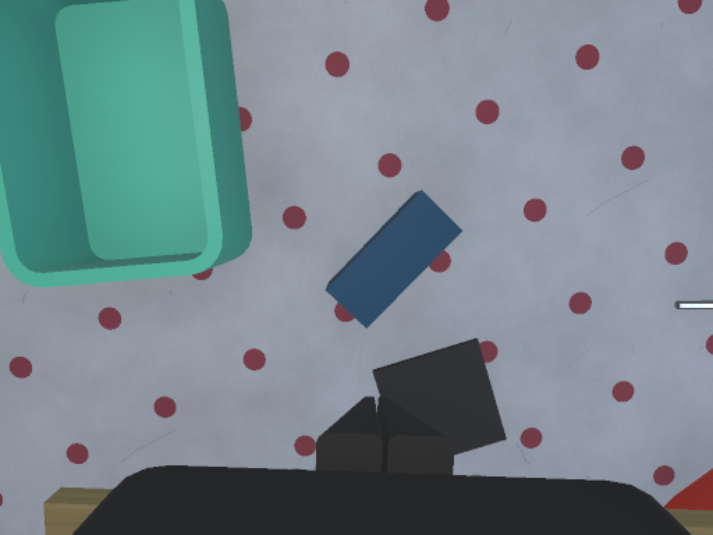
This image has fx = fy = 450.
up or down in the picture so the gripper points at the block at (393, 258)

up

Distance and direction, both horizontal and vertical, from the gripper's aim to the bin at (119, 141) (cm)? Round it.

left: 12 / up: 10

In the direction the fingers point, how far is the block at (393, 258) ahead of the jaws (cm)? Round it.

7

Sighting down the gripper, is the tile at (447, 393) within 3 cm of that line? Write 1 for yes and 0 for no.

0

Which ways, and how much each, should the gripper shift so its fingertips land on the spot at pixel (496, 156) (cm)? Round it.

right: 6 / up: 9 / forward: 9

